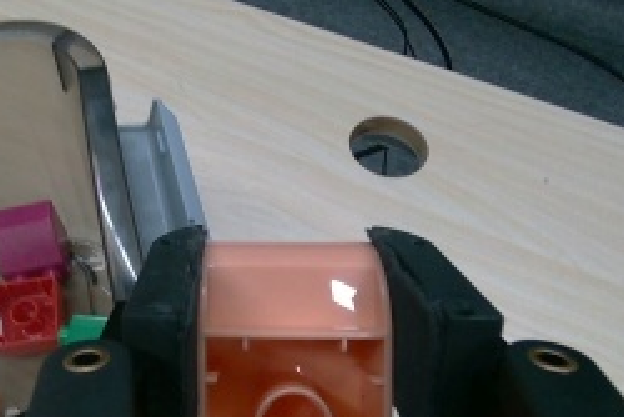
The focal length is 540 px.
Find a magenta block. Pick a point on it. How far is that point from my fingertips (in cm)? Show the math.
Where the fingertips would meet: pixel (284, 266), depth ≈ 11.2 cm
Magenta block: pixel (26, 230), depth ≈ 26.6 cm
Ahead = object depth - fingertip depth = 26.6 - 11.2 = 15.4 cm
Right of the fingertips ≈ -11.4 cm
Down from the fingertips ≈ -0.8 cm
Total distance = √(ahead² + right² + down²) = √(15.4² + (-11.4)² + (-0.8)²) = 19.2 cm
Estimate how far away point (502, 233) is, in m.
0.31
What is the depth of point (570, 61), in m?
1.30
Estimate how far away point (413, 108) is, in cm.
36.0
